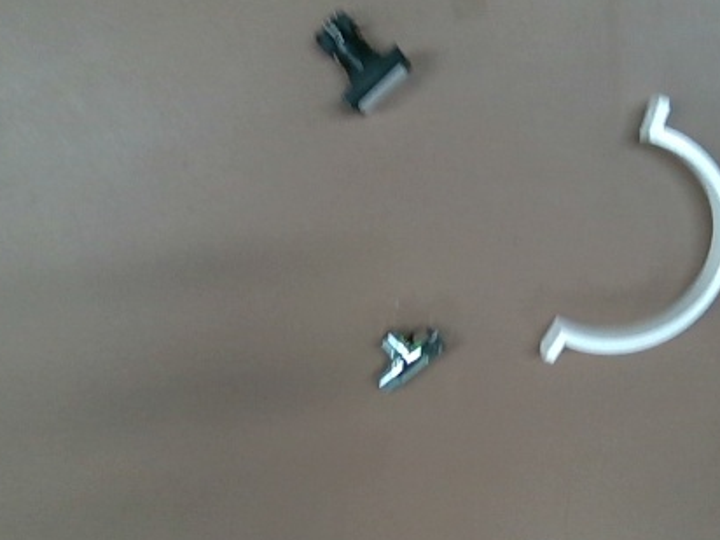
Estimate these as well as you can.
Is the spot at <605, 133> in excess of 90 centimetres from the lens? no
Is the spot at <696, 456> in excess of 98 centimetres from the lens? no
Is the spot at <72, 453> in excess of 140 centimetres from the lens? no
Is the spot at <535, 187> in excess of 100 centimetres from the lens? no
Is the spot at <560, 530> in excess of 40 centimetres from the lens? yes
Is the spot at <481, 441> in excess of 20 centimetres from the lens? yes
